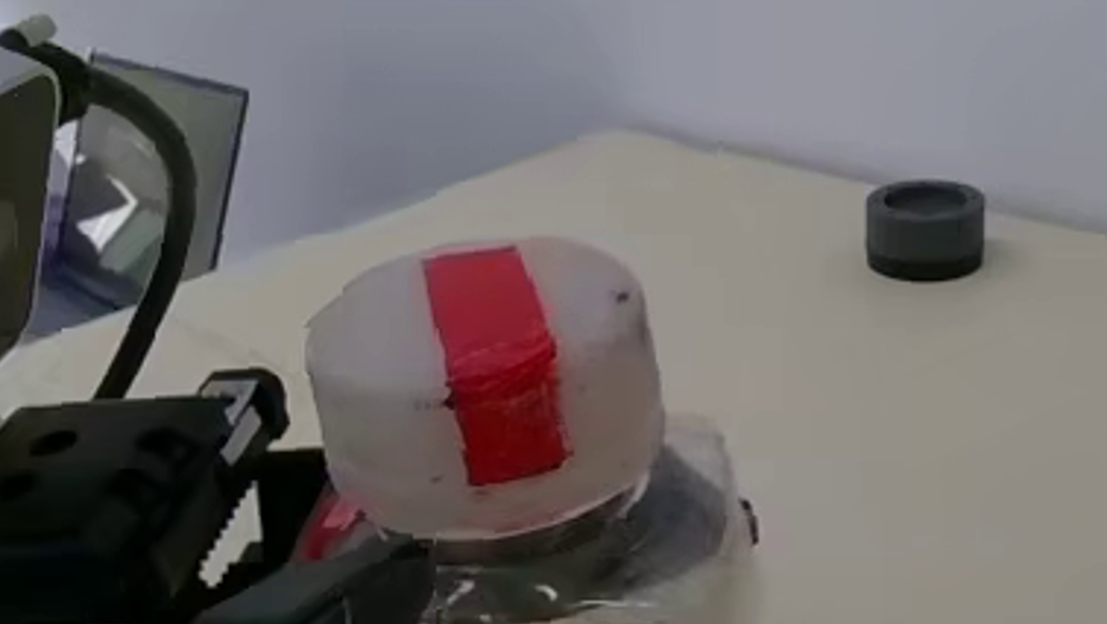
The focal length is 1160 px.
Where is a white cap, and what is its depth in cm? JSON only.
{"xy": [487, 373], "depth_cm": 12.4}
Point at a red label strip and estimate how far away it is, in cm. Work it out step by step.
Position in the image: (487, 306)
Opposite edges: (447, 374), (556, 351)
Size in pixels = √((556 - 447)² + (374 - 351)²) = 111 px
Physical size ≈ 1.2 cm
Distance from the camera = focal length · physical size / size in pixels = 1160 · 1.2 / 111 = 12.5 cm
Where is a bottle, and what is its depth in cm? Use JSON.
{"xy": [537, 511], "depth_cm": 13.6}
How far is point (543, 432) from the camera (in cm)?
12.9
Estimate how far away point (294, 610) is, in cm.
7.9
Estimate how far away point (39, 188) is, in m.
0.143
